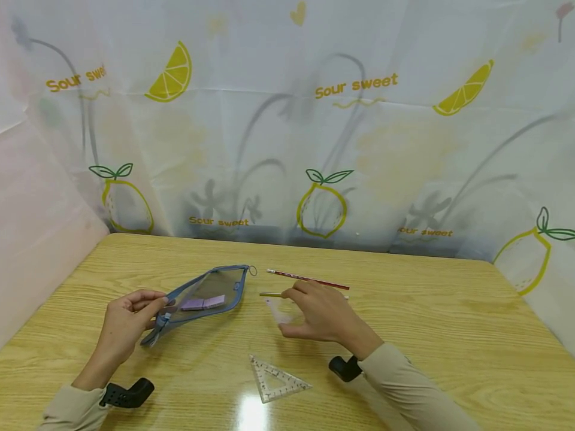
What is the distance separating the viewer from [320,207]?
762 mm

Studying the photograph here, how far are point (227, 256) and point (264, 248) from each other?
9.3 centimetres

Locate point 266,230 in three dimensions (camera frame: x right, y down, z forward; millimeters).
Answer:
(-61, 50, 809)

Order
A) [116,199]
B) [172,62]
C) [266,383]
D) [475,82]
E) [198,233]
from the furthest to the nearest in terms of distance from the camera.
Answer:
[198,233], [116,199], [475,82], [172,62], [266,383]

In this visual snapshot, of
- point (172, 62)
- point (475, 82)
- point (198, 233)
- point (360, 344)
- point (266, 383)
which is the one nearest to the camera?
point (360, 344)

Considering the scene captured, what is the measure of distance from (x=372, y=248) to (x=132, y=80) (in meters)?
0.74

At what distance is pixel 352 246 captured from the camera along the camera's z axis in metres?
0.85

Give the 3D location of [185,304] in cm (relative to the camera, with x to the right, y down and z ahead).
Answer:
(-20.0, 19.3, 53.8)

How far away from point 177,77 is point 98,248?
1.571 ft

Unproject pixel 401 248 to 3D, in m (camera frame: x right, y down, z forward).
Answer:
(0.337, 0.109, 0.858)

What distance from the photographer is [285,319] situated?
0.47m

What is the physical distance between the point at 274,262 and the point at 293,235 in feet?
0.57

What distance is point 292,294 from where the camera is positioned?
0.46m

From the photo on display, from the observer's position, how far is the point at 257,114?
1.972 ft

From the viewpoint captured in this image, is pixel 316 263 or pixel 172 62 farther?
pixel 316 263

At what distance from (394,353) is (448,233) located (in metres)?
0.54

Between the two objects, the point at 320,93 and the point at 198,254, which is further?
the point at 198,254

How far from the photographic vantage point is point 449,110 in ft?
1.91

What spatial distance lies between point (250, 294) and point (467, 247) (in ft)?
2.06

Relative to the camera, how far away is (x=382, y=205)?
751mm

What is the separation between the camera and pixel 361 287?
62.1 cm

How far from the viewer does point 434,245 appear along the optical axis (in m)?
0.84
